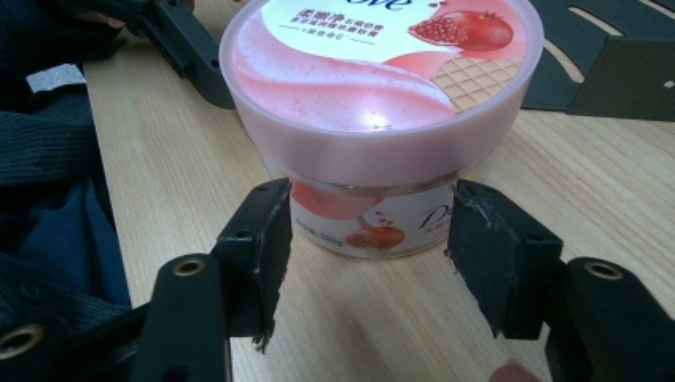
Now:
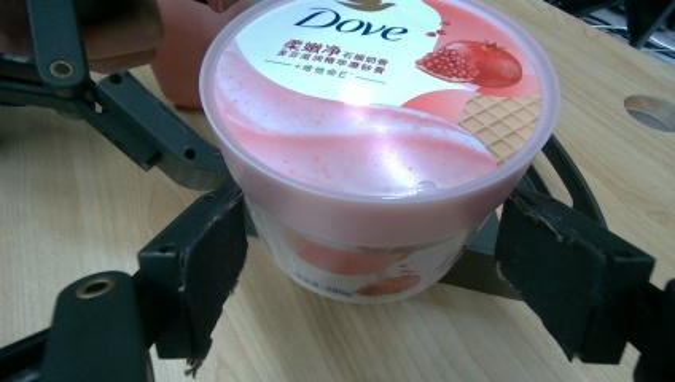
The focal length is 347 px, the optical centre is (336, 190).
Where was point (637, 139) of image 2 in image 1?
out of view
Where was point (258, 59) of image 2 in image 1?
moved
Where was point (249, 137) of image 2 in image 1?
moved
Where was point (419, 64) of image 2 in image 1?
moved
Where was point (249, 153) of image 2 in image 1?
moved
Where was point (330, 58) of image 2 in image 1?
moved
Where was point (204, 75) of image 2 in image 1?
moved
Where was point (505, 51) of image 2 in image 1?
moved
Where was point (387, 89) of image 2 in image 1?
moved
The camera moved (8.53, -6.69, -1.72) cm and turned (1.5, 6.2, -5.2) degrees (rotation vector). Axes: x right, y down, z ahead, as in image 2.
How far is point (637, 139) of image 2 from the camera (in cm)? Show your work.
Match in image 1: out of view, so can't triangulate
Depth by eye ≈ 27.6 cm
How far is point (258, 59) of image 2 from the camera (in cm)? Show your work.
Match in image 1: it moved, so can't triangulate
Depth by eye ≈ 8.3 cm
